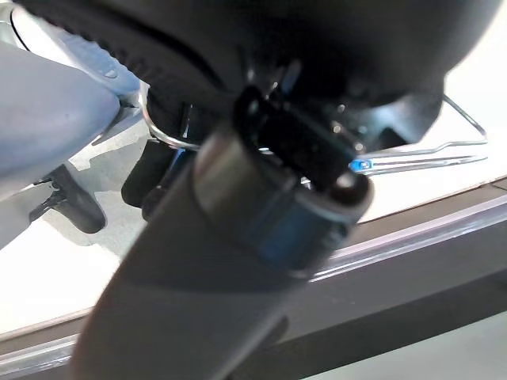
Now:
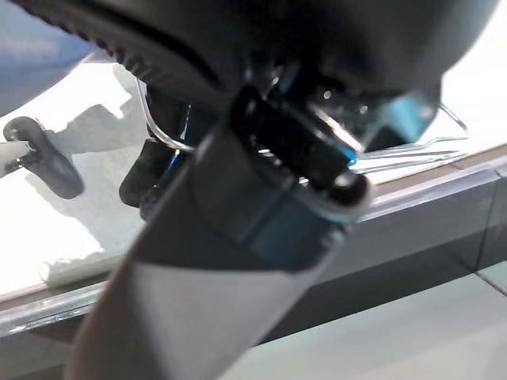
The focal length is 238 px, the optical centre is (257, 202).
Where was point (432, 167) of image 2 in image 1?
[471, 187]
